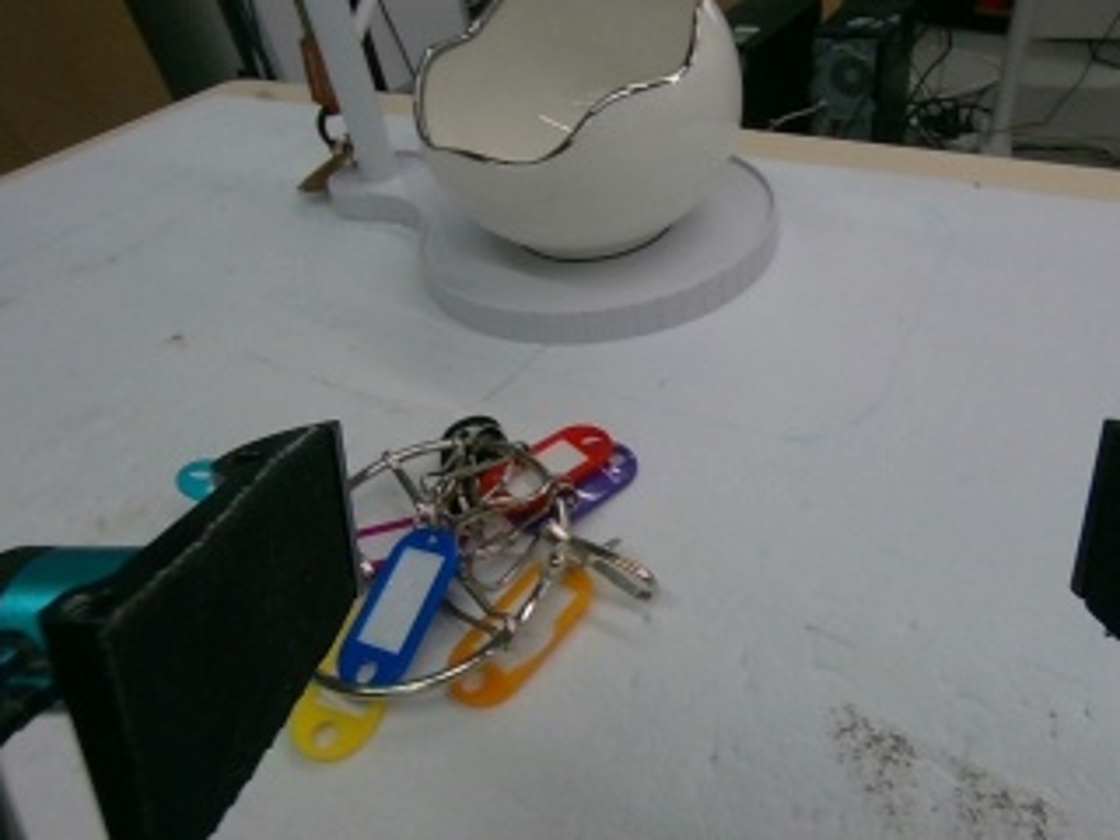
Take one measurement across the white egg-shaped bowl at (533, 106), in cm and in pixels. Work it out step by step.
Physical span ~ 12.8 cm
Edge pixels: (418, 129), (736, 129)
Apparent span = 736 - 418 = 318 px
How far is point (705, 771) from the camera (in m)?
0.174
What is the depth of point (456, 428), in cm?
27.0
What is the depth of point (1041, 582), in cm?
20.1
